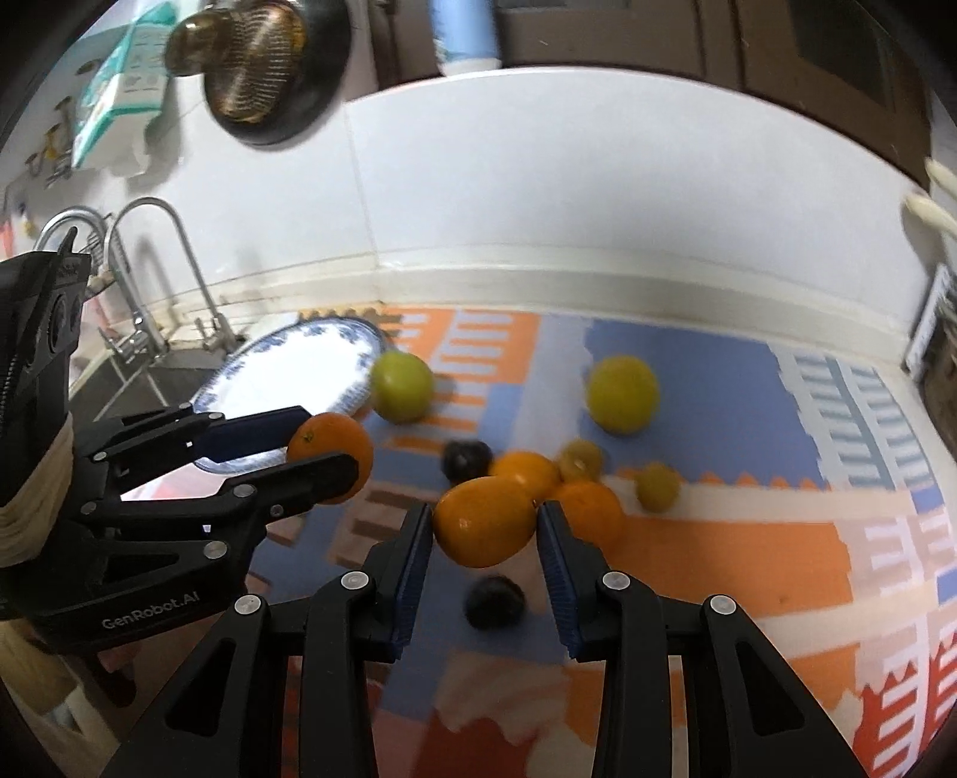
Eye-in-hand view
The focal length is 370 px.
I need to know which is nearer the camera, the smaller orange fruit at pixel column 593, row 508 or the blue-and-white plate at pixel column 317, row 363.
smaller orange fruit

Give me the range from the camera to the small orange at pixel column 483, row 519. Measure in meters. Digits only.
0.111

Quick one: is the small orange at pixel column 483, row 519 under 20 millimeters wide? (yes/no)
no

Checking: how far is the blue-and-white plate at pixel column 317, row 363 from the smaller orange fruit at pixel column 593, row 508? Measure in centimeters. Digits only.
28.4

